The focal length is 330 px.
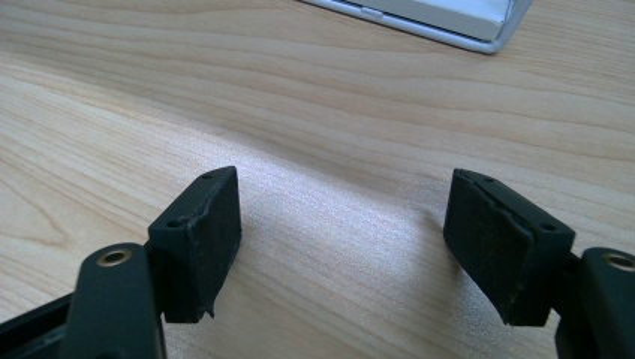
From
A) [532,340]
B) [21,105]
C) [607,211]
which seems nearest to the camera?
[532,340]

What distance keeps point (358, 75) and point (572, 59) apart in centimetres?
9.8

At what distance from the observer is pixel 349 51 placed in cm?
14.6

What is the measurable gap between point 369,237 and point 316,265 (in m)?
0.019

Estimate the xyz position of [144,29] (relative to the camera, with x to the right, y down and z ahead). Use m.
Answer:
(-0.082, -0.071, 0.153)

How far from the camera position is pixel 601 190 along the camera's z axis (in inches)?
4.46

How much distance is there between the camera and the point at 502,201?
0.236 ft

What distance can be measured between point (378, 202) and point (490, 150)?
0.049 m

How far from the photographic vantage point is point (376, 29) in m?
0.154

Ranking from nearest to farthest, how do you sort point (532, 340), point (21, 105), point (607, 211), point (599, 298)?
point (599, 298)
point (532, 340)
point (607, 211)
point (21, 105)

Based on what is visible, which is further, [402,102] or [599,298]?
[402,102]

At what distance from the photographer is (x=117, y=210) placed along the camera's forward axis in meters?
0.109

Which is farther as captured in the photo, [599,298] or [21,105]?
[21,105]

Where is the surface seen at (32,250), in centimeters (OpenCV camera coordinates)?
(-9.0, 2.3, 10.2)

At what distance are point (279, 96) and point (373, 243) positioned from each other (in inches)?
2.76

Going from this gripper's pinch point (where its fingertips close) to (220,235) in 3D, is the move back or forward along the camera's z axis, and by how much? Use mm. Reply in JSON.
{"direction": "back", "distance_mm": 36}

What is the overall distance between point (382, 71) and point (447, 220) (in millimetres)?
72

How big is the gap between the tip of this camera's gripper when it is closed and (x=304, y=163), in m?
0.019

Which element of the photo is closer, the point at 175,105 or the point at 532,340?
the point at 532,340

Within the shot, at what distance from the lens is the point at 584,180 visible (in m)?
0.115

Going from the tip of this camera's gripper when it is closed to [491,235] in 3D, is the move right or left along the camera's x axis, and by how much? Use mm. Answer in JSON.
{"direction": "right", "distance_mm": 30}

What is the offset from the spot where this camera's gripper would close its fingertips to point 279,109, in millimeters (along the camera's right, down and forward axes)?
(-24, -34, 17)

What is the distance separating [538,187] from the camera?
114 millimetres

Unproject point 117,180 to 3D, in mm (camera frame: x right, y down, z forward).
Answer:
(-71, 0, 115)

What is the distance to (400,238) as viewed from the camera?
105 mm

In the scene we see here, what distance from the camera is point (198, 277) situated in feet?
0.210

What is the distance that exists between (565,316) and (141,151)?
0.132 metres
